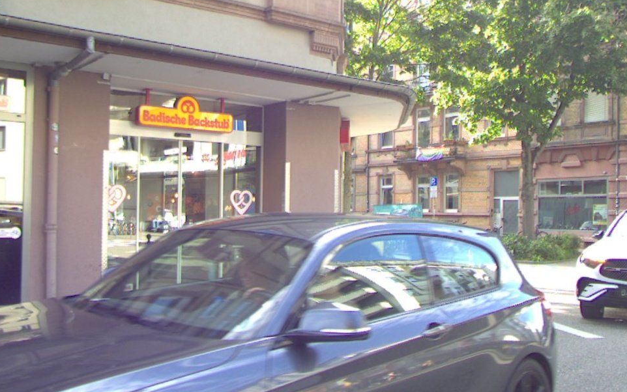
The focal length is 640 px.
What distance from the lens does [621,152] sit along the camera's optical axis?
2892 cm

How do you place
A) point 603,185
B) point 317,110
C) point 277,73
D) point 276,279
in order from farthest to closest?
point 603,185 > point 317,110 > point 277,73 > point 276,279

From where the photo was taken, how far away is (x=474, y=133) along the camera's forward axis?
28.6m

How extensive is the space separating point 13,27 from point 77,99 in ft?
5.04

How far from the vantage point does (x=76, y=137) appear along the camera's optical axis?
7591 mm

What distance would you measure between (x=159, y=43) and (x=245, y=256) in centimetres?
439

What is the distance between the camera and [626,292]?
9111 millimetres

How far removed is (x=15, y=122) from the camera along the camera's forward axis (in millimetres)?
7238

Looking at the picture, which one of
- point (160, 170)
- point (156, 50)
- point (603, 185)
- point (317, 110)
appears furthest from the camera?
point (603, 185)

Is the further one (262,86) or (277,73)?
(262,86)

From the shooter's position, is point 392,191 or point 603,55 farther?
point 392,191

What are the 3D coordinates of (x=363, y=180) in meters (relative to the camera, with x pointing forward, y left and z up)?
(40.38, -2.95, 0.94)

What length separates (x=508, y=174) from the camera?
3317 cm

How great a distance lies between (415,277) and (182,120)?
19.4 ft

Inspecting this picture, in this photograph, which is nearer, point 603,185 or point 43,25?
point 43,25

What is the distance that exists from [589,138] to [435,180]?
8.42 metres

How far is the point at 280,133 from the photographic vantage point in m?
9.79

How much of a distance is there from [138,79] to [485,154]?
2770cm

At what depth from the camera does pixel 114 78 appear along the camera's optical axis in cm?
834

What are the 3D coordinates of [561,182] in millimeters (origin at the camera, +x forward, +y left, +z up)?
(34296, -12256, 649)

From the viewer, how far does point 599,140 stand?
2970cm

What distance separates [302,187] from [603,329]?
14.6ft

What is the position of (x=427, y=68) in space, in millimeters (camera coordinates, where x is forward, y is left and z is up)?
(18883, -3148, 3491)
